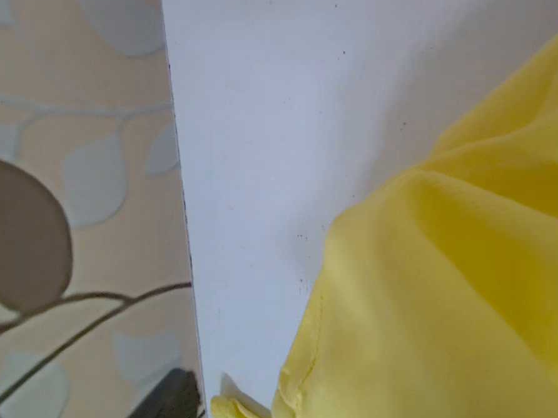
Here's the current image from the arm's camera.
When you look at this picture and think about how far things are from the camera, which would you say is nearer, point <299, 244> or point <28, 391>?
point <299, 244>
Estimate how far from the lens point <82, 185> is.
roughly 34.9 cm
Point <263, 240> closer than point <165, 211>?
yes
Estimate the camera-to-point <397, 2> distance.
roughly 16.6 cm
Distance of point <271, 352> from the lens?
roughly 28.7 cm
